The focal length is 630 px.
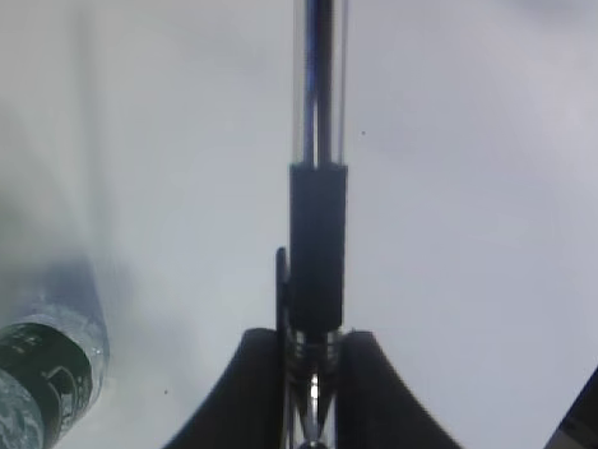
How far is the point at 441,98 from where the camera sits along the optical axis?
31.3 cm

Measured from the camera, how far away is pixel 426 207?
0.320 m

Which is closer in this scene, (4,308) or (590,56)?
(590,56)

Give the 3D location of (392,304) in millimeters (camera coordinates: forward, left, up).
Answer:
(328, -49, -42)

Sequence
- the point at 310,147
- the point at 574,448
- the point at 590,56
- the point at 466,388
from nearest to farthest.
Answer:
the point at 310,147
the point at 590,56
the point at 466,388
the point at 574,448

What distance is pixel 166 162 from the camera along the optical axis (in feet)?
1.058

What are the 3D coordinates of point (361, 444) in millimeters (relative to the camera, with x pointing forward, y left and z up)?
(89, -9, -31)

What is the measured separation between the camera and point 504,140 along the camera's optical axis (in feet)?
1.032

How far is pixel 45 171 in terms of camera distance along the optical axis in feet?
1.068

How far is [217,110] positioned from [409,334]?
0.153m

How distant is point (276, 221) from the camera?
0.325 meters

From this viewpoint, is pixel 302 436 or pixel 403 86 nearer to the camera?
pixel 302 436

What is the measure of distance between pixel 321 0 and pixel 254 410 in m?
0.063

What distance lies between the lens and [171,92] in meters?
0.317

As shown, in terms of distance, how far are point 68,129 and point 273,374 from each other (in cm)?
26.0

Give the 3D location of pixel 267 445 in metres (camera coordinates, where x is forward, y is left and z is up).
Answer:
(0.091, 0.005, -0.032)

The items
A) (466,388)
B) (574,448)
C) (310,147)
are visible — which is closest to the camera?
(310,147)

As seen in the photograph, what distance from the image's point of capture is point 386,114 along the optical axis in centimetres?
31.4

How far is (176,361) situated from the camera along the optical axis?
337 millimetres

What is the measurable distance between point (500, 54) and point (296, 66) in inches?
3.95

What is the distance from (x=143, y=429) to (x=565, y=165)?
0.260m

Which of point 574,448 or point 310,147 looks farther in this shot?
point 574,448

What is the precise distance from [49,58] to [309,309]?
0.264 metres
